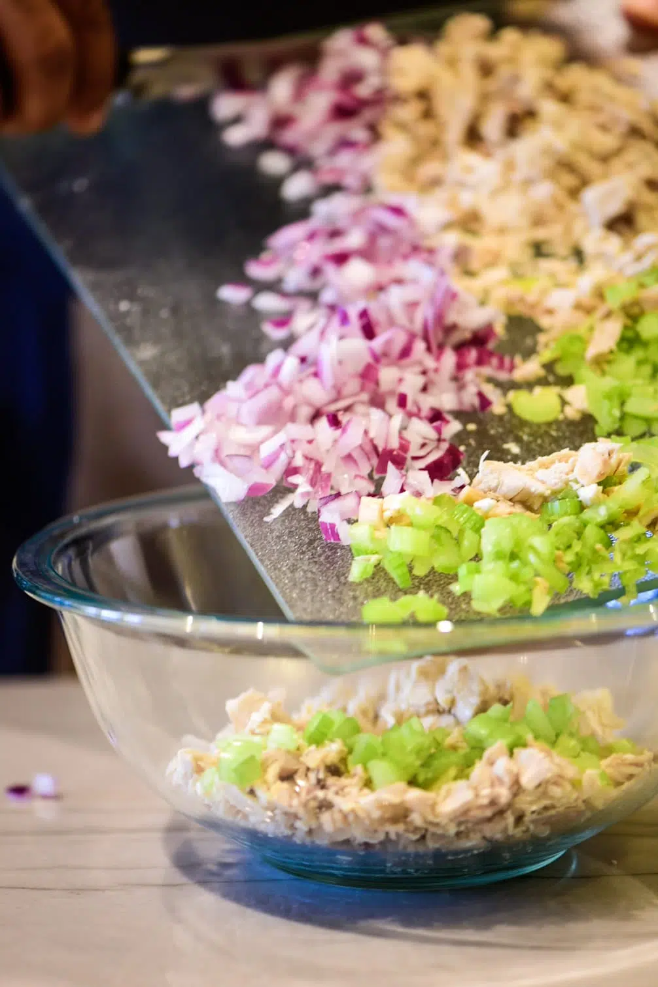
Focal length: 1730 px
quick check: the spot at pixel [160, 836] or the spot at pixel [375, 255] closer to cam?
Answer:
the spot at pixel [160, 836]
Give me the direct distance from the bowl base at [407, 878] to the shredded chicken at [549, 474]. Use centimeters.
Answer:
~14.2 cm
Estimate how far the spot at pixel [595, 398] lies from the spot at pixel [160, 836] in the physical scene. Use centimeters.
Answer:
~23.3 cm
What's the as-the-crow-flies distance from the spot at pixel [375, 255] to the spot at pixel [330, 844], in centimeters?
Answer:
~32.7 cm
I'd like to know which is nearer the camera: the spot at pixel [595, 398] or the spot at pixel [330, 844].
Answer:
the spot at pixel [330, 844]
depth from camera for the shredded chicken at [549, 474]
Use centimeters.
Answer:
~57.8 cm
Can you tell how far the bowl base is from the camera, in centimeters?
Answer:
~57.2 cm
